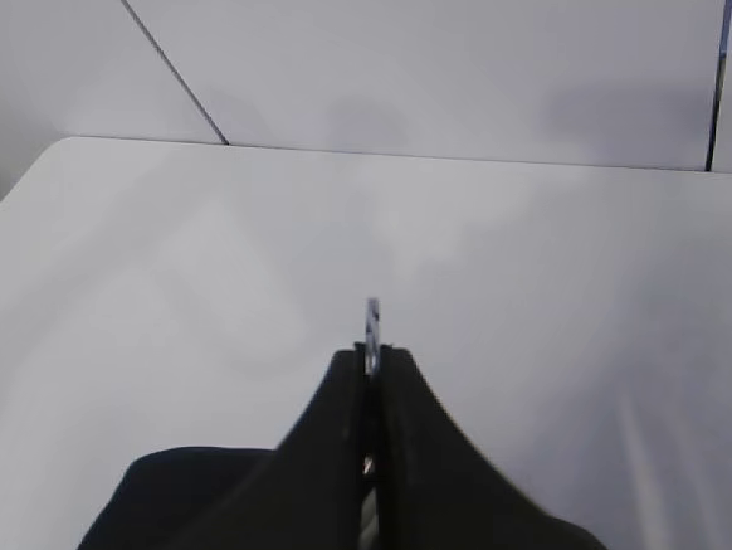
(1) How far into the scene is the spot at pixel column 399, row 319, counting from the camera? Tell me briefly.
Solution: It's 41.1 centimeters away.
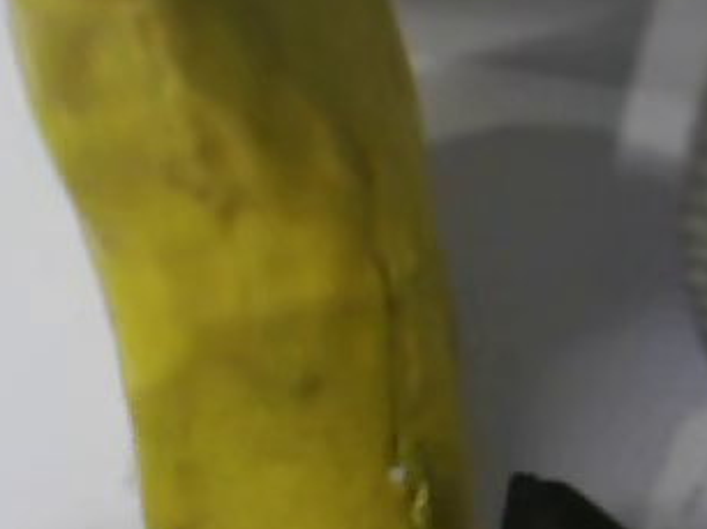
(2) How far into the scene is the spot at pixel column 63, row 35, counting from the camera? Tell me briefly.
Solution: It's 8.4 centimeters away.
